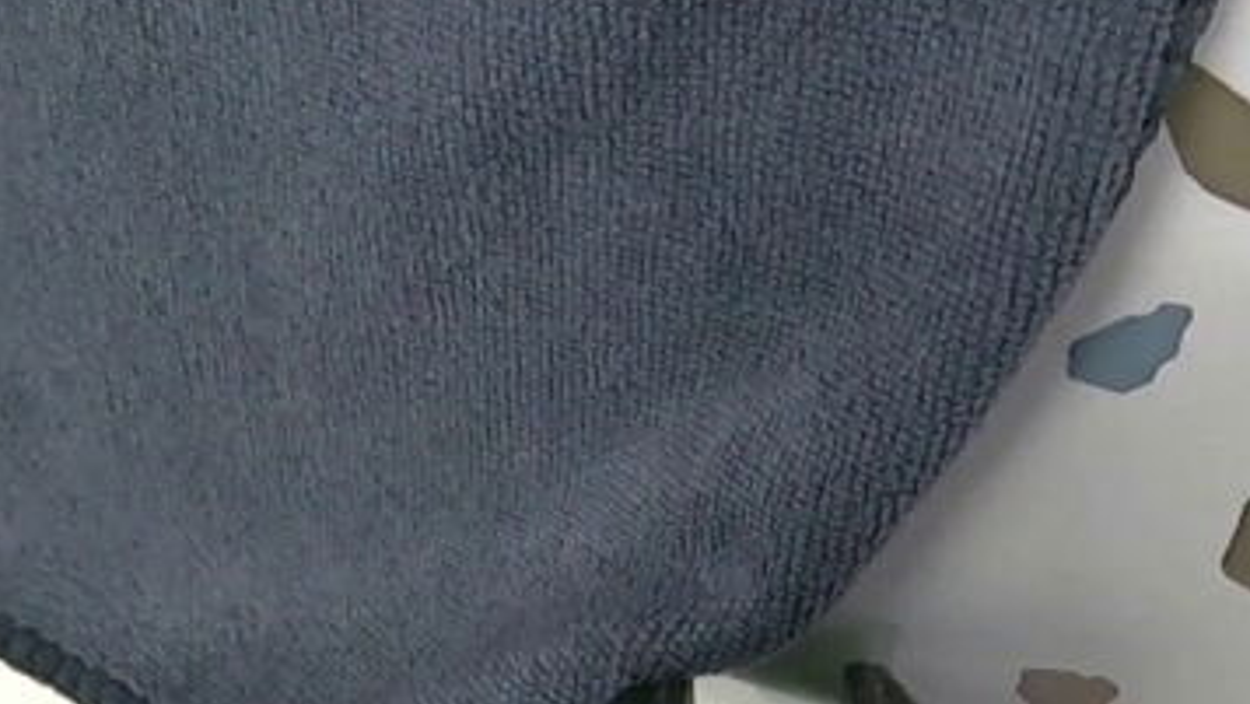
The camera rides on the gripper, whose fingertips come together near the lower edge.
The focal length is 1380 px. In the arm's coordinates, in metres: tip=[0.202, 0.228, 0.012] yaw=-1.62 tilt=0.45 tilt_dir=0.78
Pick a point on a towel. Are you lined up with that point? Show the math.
Towel: at (348, 211)
Going straight down, the gripper lands at: (782, 666)
Offset right in the image ≈ -0.041 m
Offset up in the image ≈ 0.051 m
Image right, in the arm's axes = (cos(yaw), sin(yaw)) = (cos(-1.62), sin(-1.62)) = (-0.049, -0.999)
Image up, in the arm's axes = (-sin(yaw), cos(yaw)) = (0.999, -0.049)
Move = offset right · image right + offset up · image up = -0.041 · (-0.049, -0.999) + 0.051 · (0.999, -0.049) = (0.053, 0.038) m
New position = tip + move = (0.202, 0.228) + (0.053, 0.038) = (0.255, 0.266) m
Distance to move = √(0.053² + 0.038²) = 0.065 m
Lined up (within 0.02 m)? 0.065 ≥ 0.02, so no
